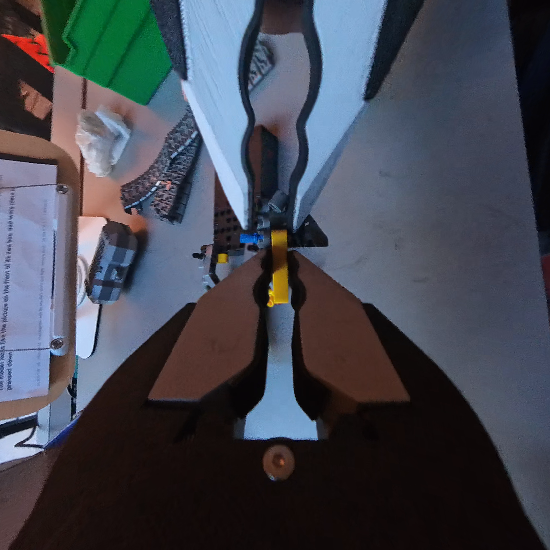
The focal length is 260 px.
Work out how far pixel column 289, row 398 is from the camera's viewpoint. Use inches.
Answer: 8.6 inches
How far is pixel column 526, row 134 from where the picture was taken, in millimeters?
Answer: 170 millimeters
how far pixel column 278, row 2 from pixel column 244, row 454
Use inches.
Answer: 6.6 inches
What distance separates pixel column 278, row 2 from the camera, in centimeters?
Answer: 11.7 centimeters
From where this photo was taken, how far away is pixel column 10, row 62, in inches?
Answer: 56.9 inches
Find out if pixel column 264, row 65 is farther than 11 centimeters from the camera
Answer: Yes
